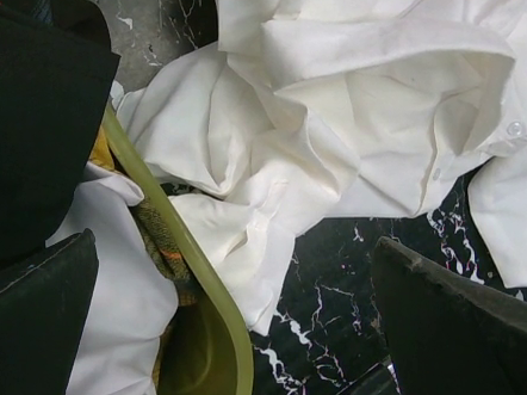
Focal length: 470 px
**sideways offset the white shirt seen at (390, 57) vs gripper
Give it in cm. Number only. Use signs: + is right.**
+8.9

**Is the olive-green plastic basket seen at (206, 366) inside 10 cm of the manipulator's finger tips?**
no

**How far away along the pointing direction is the white shirt seen at (390, 57) from the gripper fingertips? Give it in cm. Number only.**
14.9

